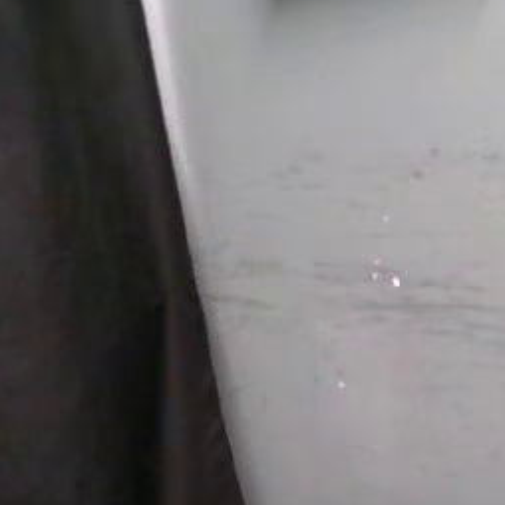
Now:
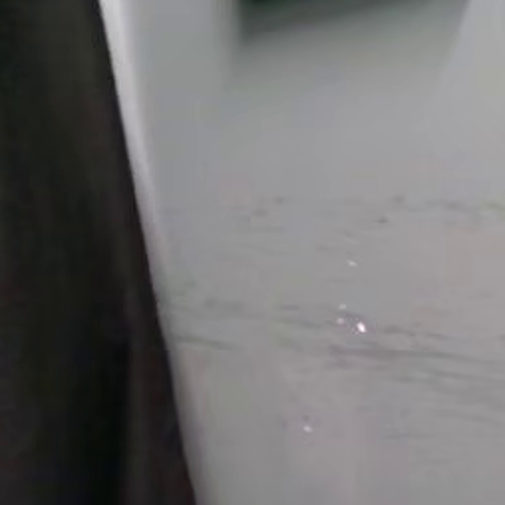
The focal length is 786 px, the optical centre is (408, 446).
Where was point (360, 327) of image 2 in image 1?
[395, 281]
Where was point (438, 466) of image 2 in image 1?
[472, 417]
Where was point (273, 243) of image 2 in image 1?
[307, 200]
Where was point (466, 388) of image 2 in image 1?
[500, 339]
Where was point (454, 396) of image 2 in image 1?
[488, 348]
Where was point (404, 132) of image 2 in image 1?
[439, 84]
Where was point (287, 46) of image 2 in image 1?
[321, 1]
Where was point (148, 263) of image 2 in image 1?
[183, 223]
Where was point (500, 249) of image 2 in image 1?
out of view
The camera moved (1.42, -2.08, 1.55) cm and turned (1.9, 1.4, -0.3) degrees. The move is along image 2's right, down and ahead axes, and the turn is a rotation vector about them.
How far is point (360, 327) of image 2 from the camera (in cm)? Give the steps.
Match in image 1: (395, 281)
Lens distortion: small
Corrected for the turn = (395, 281) rotated by (-1.9, -1.4, 0.3) degrees = (377, 308)
Parallax in y = 308 - 327 = -19 px
Pixels from centre = 308 - 446 = -138 px
Depth = (focal length * move down - pixels from centre * move ahead) / parallax = (786 * (-2.08) - (-138) * 1.55) / (-19) = (-1634.88 - (-213.9)) / (-19) = -1420.98 / (-19) = 74.8 cm
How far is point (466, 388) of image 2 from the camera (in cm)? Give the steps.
Match in image 1: (500, 339)
Lens distortion: small
Corrected for the turn = (500, 339) rotated by (-1.9, -1.4, 0.3) degrees = (481, 366)
Parallax in y = 366 - 388 = -22 px
Pixels from centre = 366 - 446 = -80 px
Depth = (focal length * move down - pixels from centre * move ahead) / parallax = (786 * (-2.08) - (-80) * 1.55) / (-22) = (-1634.88 - (-124)) / (-22) = -1510.88 / (-22) = 68.7 cm
